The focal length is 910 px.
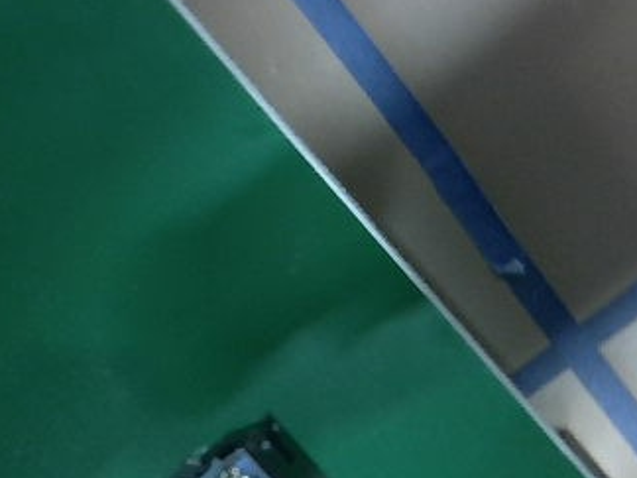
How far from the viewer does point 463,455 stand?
197mm

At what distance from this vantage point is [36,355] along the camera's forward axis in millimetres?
189

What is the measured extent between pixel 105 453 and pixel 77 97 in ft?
0.25

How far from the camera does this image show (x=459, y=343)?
0.629ft

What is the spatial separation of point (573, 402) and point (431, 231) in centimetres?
6.9

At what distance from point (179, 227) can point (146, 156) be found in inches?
0.61

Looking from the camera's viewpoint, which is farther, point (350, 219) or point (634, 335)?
point (634, 335)

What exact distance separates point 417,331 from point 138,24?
0.08m

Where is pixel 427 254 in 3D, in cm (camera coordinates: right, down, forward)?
(3.1, 0.5, 26.1)

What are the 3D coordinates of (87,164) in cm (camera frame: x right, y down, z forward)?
(-4.6, -1.5, 18.2)

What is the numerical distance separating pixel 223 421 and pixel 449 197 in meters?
0.10

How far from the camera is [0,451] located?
192 mm

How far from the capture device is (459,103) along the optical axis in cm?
25.7

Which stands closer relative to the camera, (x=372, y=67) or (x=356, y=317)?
(x=356, y=317)

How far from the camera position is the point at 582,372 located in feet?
0.89

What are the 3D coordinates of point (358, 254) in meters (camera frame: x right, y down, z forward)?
(0.008, 0.003, 0.187)

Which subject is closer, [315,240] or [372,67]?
[315,240]

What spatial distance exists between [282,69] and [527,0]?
0.07m

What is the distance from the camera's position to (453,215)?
26.0 cm

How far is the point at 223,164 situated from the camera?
182 millimetres

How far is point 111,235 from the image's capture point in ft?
0.61
